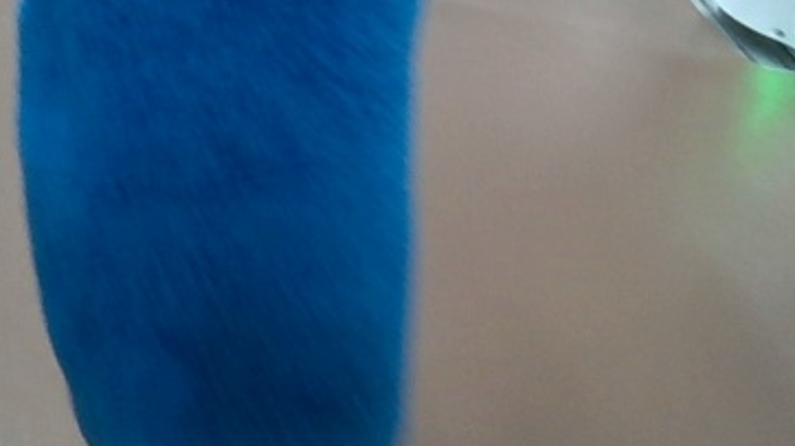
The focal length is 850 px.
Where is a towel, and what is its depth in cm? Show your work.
Position in the image: (236, 60)
Edges: (21, 43), (412, 81)
Size in pixels = sqrt((412 - 21)^2 + (81 - 43)^2) = 393 px
True size: about 6.9 cm
Depth = focal length * true size / size in pixels = 850 * 6.9 / 393 = 14.9 cm
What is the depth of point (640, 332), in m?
0.469
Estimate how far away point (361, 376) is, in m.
0.144
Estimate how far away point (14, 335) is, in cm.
38.3
